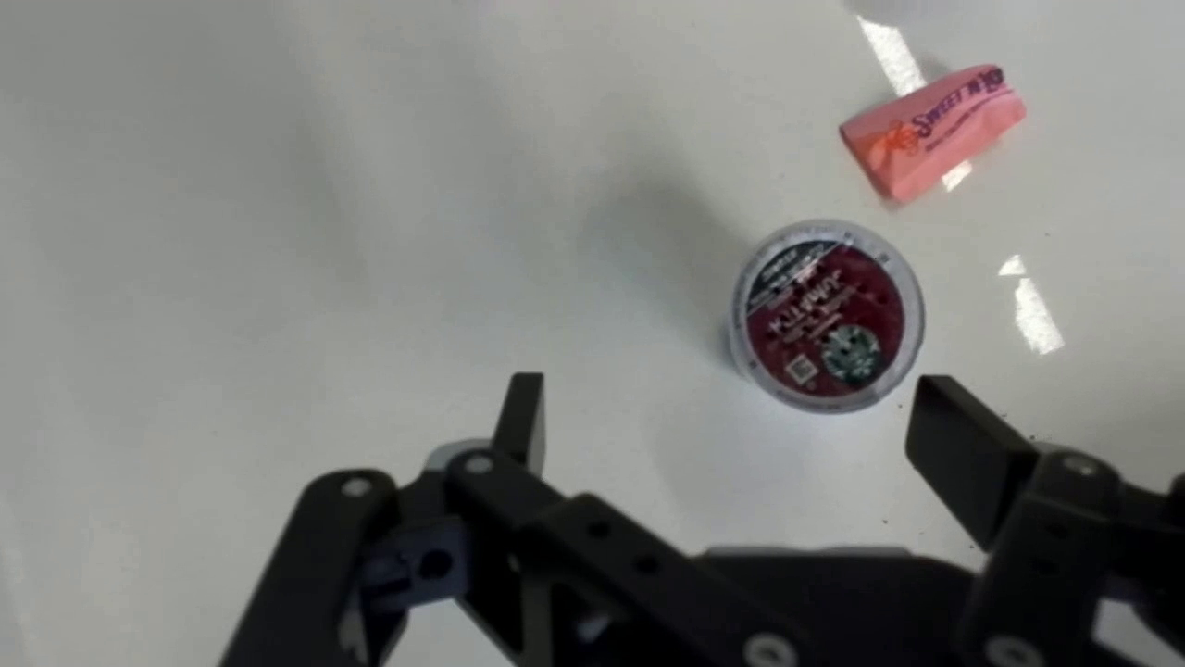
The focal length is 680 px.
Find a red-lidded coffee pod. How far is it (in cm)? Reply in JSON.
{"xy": [829, 311], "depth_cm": 17.8}
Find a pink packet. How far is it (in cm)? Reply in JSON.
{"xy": [911, 137], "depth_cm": 22.0}
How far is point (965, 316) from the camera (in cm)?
21.9
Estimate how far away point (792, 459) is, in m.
0.215
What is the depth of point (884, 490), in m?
0.213
